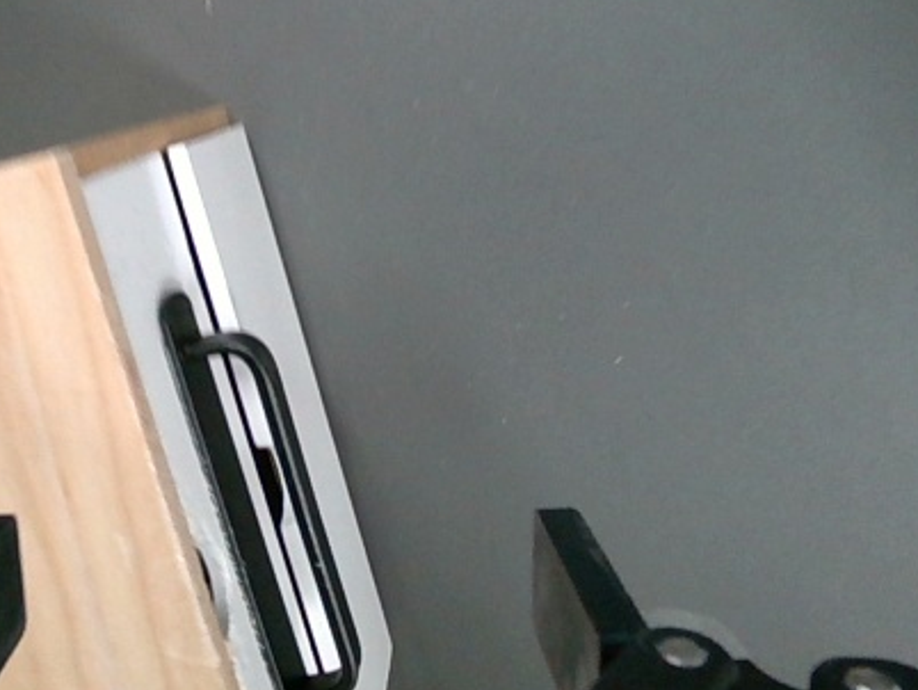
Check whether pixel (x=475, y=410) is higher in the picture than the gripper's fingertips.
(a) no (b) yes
(b) yes
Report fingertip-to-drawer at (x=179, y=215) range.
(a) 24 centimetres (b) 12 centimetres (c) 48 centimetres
(a) 24 centimetres
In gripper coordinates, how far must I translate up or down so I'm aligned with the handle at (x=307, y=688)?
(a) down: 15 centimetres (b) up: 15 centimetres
(a) down: 15 centimetres
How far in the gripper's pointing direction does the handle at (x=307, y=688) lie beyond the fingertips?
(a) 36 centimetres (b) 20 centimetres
(b) 20 centimetres
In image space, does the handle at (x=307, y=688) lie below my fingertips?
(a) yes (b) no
(a) yes
